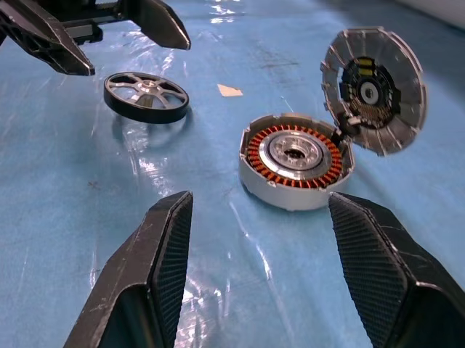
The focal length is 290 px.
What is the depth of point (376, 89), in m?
0.192
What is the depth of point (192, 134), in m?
0.281
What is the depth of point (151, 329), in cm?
6.4
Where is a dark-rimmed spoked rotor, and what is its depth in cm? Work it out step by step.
Pixel: (146, 98)
Edges: (104, 89), (187, 106)
Apparent size = √((187 − 104)² + (106 − 89)²) = 85 px
Real size ≈ 7.9 cm
Distance from the camera = focal length × real size ÷ apparent size = 290 × 7.9 ÷ 85 = 27.0 cm
